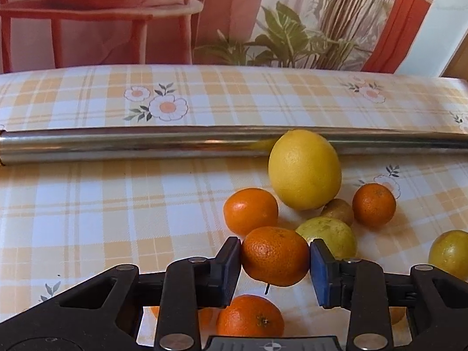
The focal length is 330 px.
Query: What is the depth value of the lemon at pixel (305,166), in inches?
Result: 9.3 inches, roughly.
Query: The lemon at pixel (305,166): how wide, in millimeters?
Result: roughly 54 millimeters
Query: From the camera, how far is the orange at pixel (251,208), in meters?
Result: I'd estimate 0.222 meters.
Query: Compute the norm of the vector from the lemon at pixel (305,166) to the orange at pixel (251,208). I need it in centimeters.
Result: Roughly 4.9 centimeters in a straight line.
